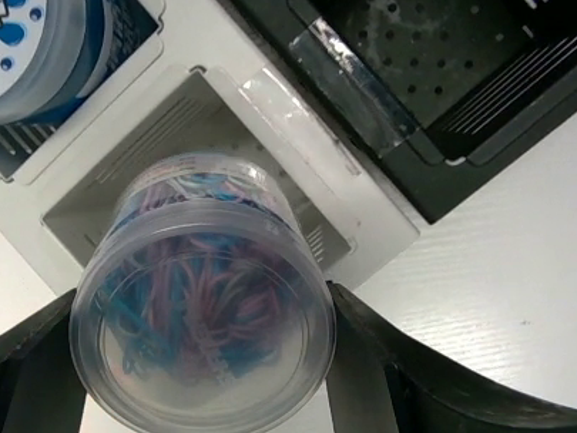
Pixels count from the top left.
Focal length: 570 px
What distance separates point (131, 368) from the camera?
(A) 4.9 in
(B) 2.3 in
A
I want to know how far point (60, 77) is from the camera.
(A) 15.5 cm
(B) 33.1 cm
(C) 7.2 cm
A
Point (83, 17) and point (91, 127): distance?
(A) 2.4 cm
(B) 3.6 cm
B
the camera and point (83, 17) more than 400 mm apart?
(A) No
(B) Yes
A
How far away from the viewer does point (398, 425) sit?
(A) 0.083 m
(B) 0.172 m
A
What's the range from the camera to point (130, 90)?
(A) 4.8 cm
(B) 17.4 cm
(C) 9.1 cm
B
